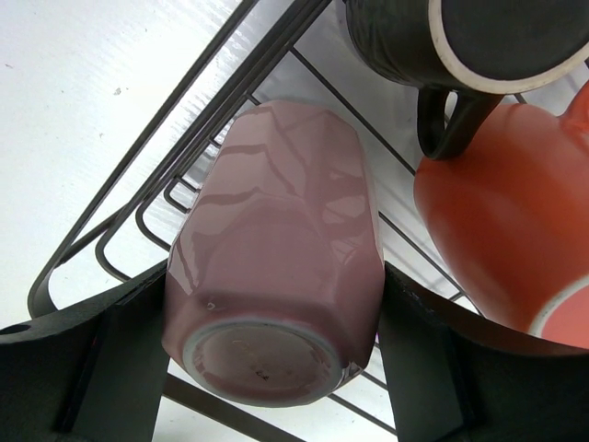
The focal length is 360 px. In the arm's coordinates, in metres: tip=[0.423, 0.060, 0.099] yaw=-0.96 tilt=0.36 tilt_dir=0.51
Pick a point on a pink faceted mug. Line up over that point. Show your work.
Pink faceted mug: pixel (274, 280)
Going straight down, the gripper lands at: (278, 266)
Gap right in the image: about 0.000 m
Gap up in the image: about 0.028 m (measured parallel to the ground, though from here the point appears below the landing spot)
Image right, in the arm's axes = (cos(yaw), sin(yaw)) = (cos(-0.96), sin(-0.96)) = (0.574, -0.819)
Image up, in the arm's axes = (-sin(yaw), cos(yaw)) = (0.819, 0.574)
Move = gap right * image right + gap up * image up = 0.000 * (0.574, -0.819) + 0.028 * (0.819, 0.574) = (0.023, 0.016) m
Goal = tip + move = (0.423, 0.060) + (0.023, 0.016) = (0.446, 0.076) m
Length of the move = sqrt(0.023^2 + 0.016^2) = 0.028 m
Lined up before the move (within 0.02 m)? 0.028 >= 0.02, so no
